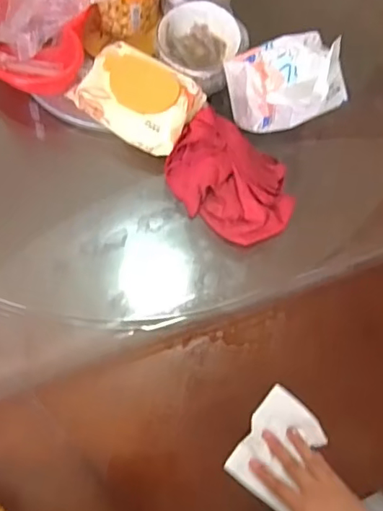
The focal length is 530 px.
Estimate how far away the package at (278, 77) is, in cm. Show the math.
Opposite edges: (227, 92), (343, 75)
Actual size ≈ 14.6 cm
Apparent size = sqrt((343 - 227)^2 + (92 - 75)^2) = 117 px
Distance from the camera = focal length * actual size / apparent size = 530 * 14.6 / 117 = 66.1 cm
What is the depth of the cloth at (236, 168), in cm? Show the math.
Opposite edges: (177, 140), (284, 229)
Actual size ≈ 17.6 cm
Apparent size = sqrt((284 - 177)^2 + (229 - 140)^2) = 139 px
Distance from the camera = focal length * actual size / apparent size = 530 * 17.6 / 139 = 67.1 cm
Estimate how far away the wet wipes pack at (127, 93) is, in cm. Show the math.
Opposite edges: (92, 64), (184, 128)
Actual size ≈ 14.5 cm
Apparent size = sqrt((184 - 92)^2 + (128 - 64)^2) = 112 px
Distance from the camera = focal length * actual size / apparent size = 530 * 14.5 / 112 = 68.6 cm
